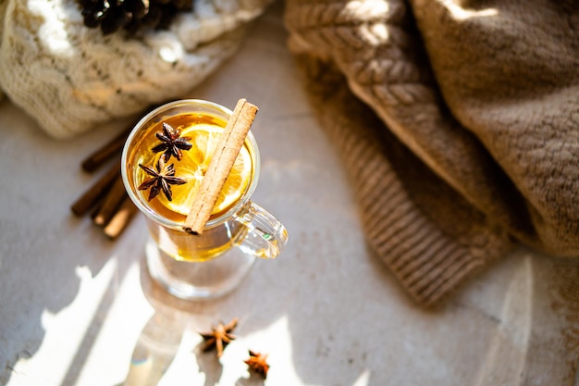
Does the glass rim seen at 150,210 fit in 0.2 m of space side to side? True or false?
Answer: True.
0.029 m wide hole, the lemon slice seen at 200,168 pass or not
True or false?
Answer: False.
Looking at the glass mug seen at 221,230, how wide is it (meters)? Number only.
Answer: 0.075
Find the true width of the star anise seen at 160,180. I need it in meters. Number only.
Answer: 0.027
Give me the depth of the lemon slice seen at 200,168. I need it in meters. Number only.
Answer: 0.460
